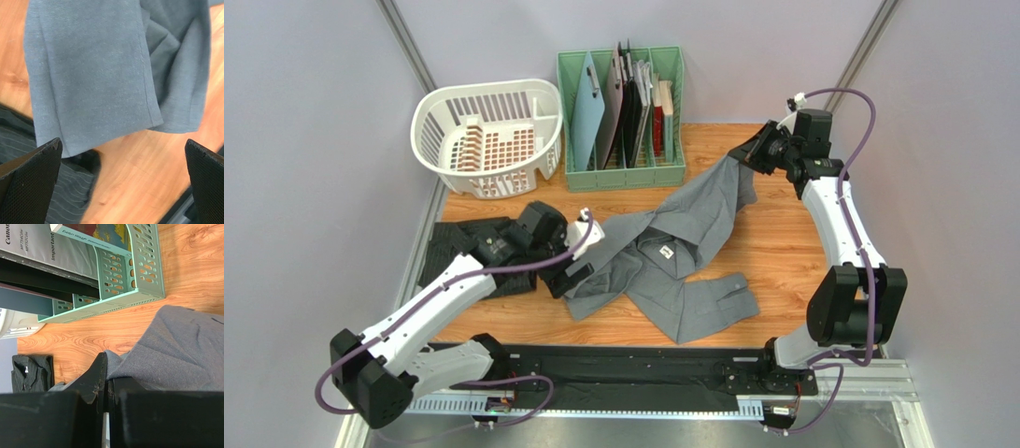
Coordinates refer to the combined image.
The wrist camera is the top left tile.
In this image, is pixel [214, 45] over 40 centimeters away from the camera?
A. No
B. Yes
A
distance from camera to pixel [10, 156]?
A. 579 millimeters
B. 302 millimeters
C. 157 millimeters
B
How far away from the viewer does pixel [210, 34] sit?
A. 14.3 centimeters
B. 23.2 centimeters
B
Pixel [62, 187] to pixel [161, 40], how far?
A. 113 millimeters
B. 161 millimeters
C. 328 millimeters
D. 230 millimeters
D
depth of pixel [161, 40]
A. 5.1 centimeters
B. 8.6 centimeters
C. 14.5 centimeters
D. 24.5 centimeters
D
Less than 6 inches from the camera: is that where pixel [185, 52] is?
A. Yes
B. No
B
